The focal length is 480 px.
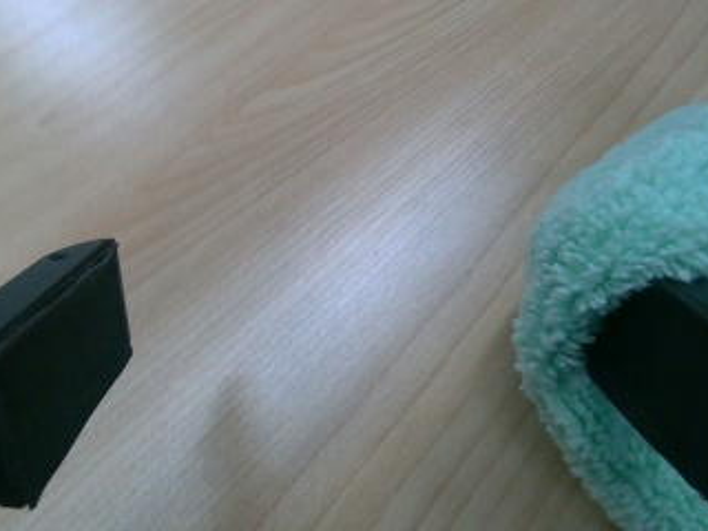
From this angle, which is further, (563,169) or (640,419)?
(563,169)

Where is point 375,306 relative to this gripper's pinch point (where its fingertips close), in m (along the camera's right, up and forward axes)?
(0.005, -0.011, 0.038)

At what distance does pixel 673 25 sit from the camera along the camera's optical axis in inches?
8.15

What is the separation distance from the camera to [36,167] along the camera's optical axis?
16.8 centimetres

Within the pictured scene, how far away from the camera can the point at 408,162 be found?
0.173 meters

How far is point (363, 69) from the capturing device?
0.191 meters

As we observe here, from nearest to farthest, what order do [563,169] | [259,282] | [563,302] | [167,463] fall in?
[563,302] < [167,463] < [259,282] < [563,169]

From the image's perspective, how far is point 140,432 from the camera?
131mm

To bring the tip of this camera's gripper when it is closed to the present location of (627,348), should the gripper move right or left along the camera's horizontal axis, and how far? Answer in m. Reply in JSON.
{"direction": "right", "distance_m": 0.044}

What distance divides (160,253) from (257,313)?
4.0 centimetres

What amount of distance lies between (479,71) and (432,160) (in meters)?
0.048

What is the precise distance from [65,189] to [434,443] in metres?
0.150

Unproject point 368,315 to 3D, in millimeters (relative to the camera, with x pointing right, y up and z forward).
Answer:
(4, -15, 148)

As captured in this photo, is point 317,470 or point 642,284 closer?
point 642,284

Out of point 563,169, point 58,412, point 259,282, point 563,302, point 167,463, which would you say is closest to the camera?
point 58,412

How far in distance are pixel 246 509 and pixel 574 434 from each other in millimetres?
83

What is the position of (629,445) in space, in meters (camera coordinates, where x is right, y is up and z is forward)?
(0.056, -0.037, 0.101)

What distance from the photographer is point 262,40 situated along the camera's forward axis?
0.198 metres

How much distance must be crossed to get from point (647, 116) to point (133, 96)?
0.643ft

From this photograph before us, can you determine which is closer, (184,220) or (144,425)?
(144,425)

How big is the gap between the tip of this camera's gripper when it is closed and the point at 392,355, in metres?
0.041

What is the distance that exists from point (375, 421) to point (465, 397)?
27 mm

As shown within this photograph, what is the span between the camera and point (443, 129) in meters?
0.180

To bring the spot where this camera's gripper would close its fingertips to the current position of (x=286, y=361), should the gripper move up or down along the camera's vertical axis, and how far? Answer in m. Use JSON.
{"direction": "down", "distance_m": 0.027}

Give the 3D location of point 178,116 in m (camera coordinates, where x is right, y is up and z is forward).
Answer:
(-0.068, 0.057, 0.180)

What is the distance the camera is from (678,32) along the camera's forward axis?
205 millimetres

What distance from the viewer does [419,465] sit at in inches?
5.16
